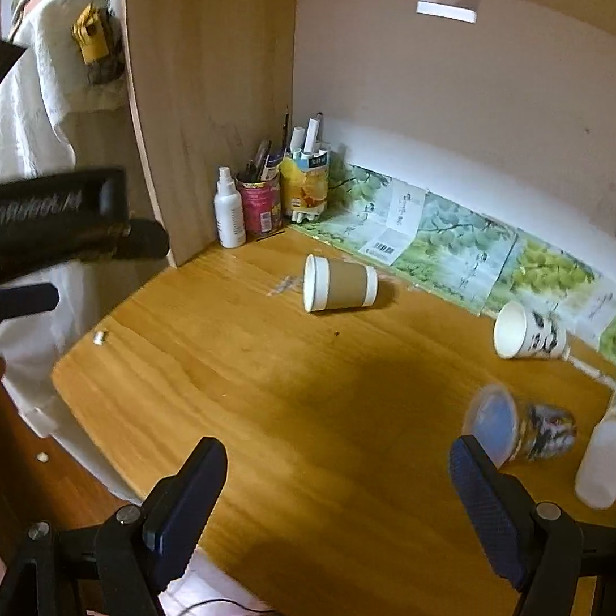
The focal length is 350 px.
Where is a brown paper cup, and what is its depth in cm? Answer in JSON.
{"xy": [339, 290], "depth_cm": 41.5}
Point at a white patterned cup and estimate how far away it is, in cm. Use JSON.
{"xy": [528, 330], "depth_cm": 37.7}
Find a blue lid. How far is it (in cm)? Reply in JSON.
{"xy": [495, 423], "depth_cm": 30.7}
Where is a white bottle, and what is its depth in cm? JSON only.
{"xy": [611, 446], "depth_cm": 29.2}
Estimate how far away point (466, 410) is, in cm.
37.5
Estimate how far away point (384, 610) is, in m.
0.243
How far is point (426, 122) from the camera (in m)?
0.415
